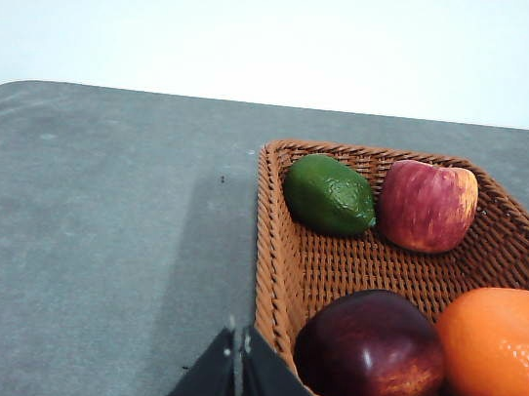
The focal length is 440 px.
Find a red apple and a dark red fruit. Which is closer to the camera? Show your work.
Red apple: pixel (427, 205), depth ≈ 32.4 cm
Dark red fruit: pixel (369, 349), depth ≈ 19.6 cm
Depths: 19.6 < 32.4
Closer to the camera: dark red fruit
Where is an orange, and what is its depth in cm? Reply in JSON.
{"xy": [494, 351], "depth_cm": 20.5}
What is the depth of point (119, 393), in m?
0.240
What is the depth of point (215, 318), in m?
0.296
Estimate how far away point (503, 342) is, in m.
0.206
